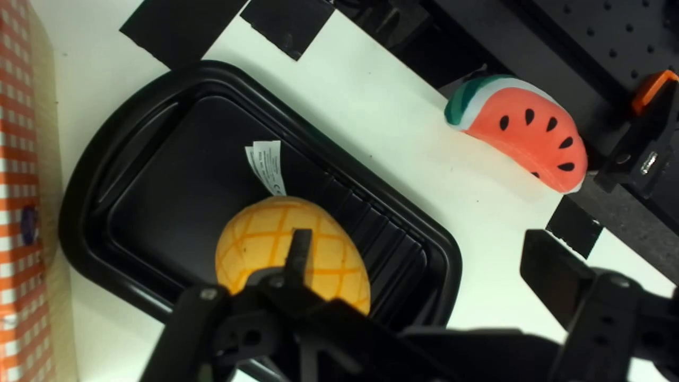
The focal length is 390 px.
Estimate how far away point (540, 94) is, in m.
0.274
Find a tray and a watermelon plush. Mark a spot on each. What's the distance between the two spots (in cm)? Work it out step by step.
Tray: pixel (175, 175), depth ≈ 26.1 cm
Watermelon plush: pixel (522, 133), depth ≈ 26.7 cm
Offset across the image ≈ 23.8 cm
Depth offset = 26.7 − 26.1 = 0.6 cm
Distance = √(offset across the image² + depth offset²) = √(23.8² + 0.6²) = 23.8 cm
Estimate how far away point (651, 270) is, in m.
0.345
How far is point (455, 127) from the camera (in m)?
0.257
